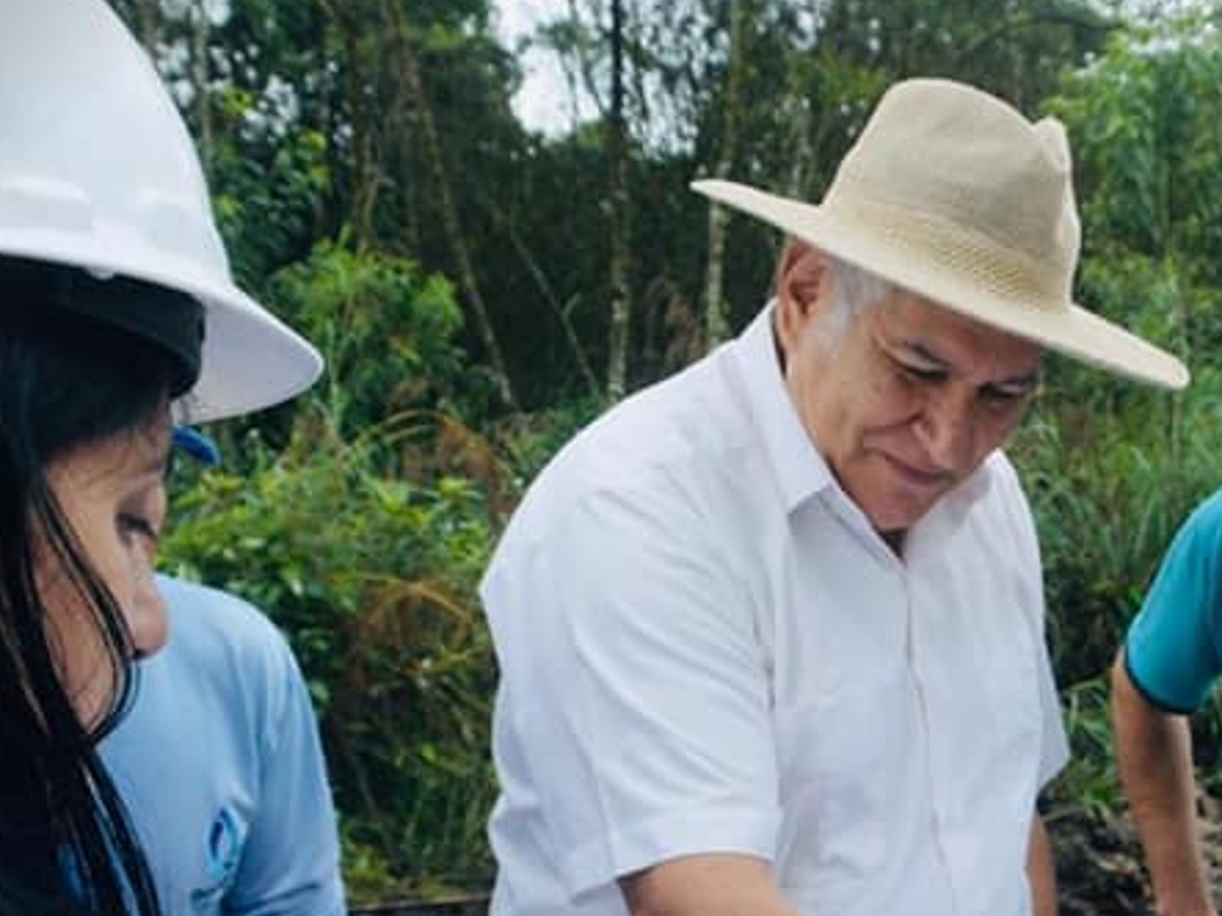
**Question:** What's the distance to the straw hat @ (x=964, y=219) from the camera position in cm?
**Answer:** Roughly 135 cm.

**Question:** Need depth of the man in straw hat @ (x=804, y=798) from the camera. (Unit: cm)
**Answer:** I'd estimate 130 cm.

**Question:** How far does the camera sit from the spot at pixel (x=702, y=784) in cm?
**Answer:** I'd say 116 cm.

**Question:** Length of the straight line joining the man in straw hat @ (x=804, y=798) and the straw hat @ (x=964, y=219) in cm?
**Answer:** Just about 41 cm.

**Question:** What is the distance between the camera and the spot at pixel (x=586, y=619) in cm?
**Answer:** Close to 122 cm.

